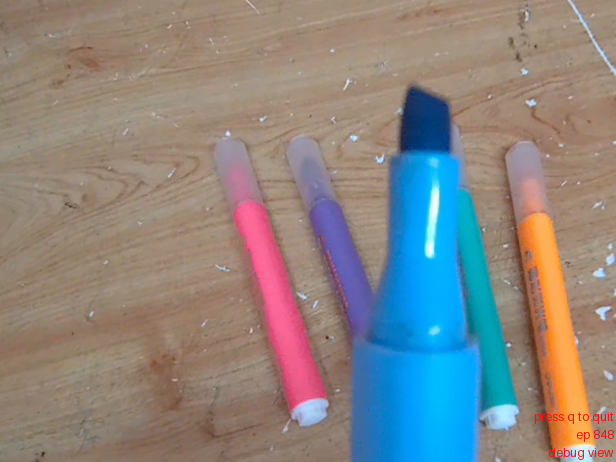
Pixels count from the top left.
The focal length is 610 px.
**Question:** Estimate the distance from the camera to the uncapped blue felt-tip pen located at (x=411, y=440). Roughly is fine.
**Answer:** Around 6 centimeters

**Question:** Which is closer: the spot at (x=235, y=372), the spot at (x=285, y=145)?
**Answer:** The spot at (x=235, y=372)

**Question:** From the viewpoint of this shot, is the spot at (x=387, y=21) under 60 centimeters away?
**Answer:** Yes

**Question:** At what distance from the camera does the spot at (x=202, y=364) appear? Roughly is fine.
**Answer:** Around 27 centimeters

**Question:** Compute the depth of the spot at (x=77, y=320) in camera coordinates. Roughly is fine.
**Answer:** Around 29 centimeters

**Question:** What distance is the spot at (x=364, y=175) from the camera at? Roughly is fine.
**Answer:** Around 30 centimeters

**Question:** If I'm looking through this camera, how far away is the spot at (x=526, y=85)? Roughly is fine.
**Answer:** Around 30 centimeters

